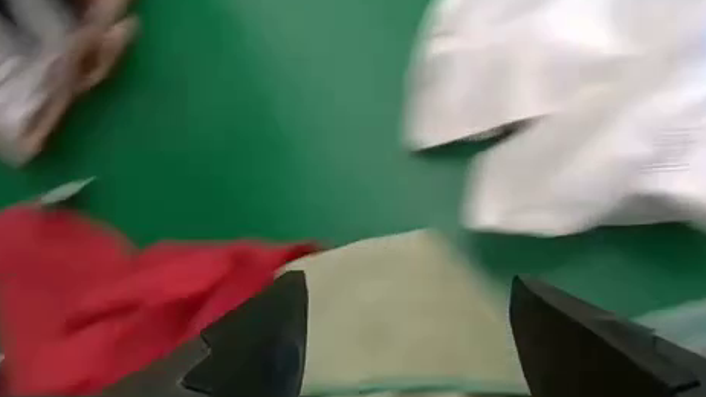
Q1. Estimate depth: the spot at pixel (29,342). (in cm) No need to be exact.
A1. 30 centimeters

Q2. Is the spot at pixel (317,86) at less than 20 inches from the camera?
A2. yes

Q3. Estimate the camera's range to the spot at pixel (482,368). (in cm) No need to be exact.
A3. 24 centimeters

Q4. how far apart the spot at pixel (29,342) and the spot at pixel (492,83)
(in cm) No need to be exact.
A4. 33 centimeters

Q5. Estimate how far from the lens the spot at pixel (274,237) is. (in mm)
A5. 331 millimeters

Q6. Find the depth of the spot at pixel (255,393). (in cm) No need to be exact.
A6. 7 centimeters

